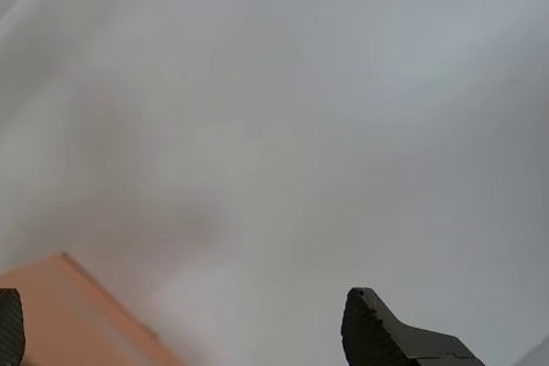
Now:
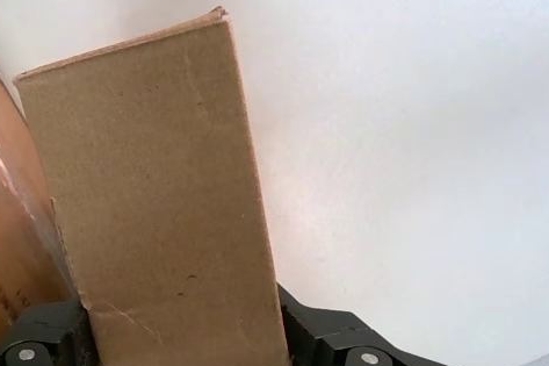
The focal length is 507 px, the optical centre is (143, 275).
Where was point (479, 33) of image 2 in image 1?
[299, 175]
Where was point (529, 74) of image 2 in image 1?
[347, 197]
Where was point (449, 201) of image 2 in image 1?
[324, 303]
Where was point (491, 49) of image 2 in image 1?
[312, 185]
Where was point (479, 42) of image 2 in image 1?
[302, 181]
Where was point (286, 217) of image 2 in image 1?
[193, 347]
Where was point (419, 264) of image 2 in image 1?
[318, 360]
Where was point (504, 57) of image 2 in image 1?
[324, 188]
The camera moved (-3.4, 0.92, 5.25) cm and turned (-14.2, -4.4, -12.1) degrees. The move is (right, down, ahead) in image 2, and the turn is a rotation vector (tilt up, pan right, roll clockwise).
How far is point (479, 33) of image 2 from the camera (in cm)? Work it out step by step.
Match in image 1: (299, 175)
Lens distortion: too large to triangulate
Depth ≈ 32.8 cm
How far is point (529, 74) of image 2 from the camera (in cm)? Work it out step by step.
Match in image 1: (347, 197)
Lens distortion: too large to triangulate
Depth ≈ 33.8 cm
